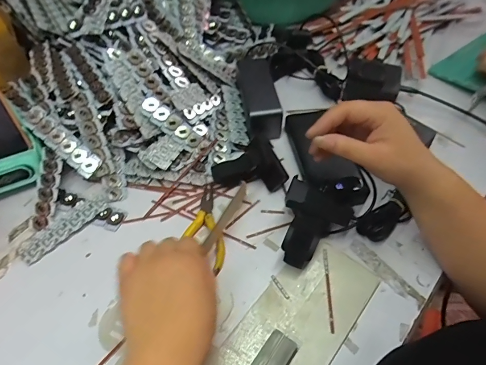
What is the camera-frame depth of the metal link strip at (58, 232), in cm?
41.6
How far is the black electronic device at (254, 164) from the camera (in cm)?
45.4
